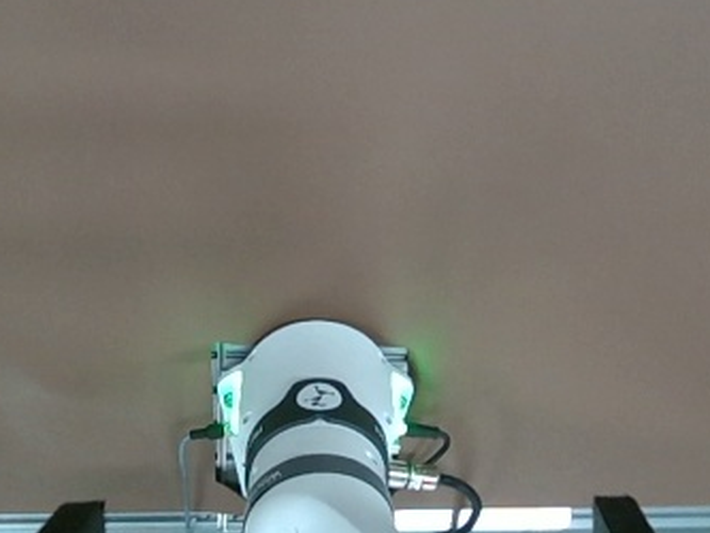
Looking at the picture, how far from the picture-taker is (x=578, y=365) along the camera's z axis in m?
0.83

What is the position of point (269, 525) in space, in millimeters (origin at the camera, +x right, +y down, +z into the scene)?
(-59, 181, 595)

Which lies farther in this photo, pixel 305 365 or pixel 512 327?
pixel 512 327

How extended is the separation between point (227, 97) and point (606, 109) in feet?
1.09

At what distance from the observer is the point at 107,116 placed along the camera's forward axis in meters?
0.70

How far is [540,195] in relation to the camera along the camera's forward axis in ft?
2.45

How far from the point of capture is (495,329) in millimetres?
806

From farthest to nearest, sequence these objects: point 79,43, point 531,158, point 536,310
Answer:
1. point 536,310
2. point 531,158
3. point 79,43

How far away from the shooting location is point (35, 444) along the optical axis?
0.84m

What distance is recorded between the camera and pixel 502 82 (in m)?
0.70

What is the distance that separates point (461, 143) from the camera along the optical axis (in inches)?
28.47

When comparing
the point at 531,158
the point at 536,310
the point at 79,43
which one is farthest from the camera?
the point at 536,310

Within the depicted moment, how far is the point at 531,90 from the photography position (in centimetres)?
70.5

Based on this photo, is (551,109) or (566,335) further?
(566,335)

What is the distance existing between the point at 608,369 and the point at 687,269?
129 millimetres

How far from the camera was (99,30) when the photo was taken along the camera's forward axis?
0.67 metres

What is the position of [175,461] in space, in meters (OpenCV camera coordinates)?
(-0.179, 0.195, 0.855)

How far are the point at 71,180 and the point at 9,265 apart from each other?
0.10m

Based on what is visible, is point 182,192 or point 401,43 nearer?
point 401,43

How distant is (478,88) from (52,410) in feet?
1.67

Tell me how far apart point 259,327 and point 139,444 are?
179mm

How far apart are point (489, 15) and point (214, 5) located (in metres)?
0.23

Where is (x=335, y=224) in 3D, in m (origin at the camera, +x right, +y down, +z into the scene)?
(-0.017, -0.039, 0.752)
